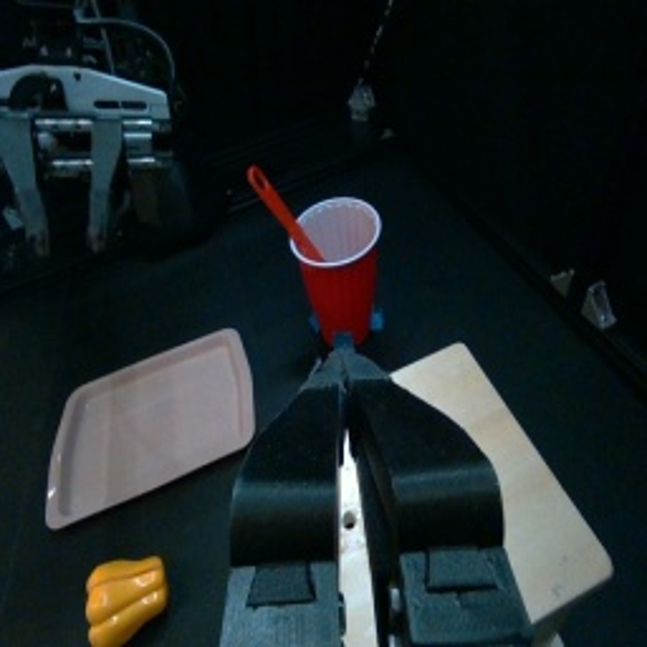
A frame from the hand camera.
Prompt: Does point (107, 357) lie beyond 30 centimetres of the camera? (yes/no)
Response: yes

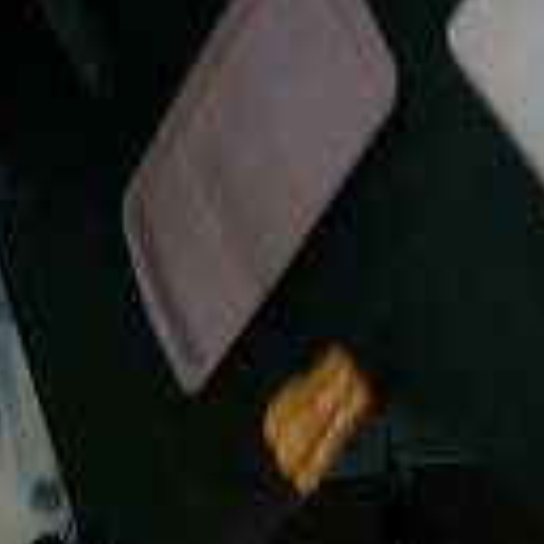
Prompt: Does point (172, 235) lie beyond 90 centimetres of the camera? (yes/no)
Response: no

